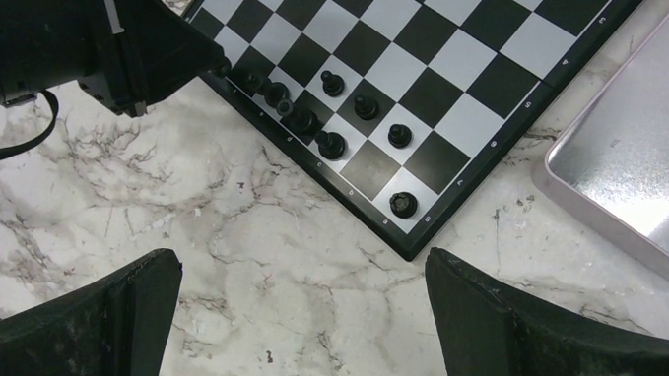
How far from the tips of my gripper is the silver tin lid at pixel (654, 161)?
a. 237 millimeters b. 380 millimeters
a
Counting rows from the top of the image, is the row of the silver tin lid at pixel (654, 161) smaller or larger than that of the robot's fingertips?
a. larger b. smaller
b
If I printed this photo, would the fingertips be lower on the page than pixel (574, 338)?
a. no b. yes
a
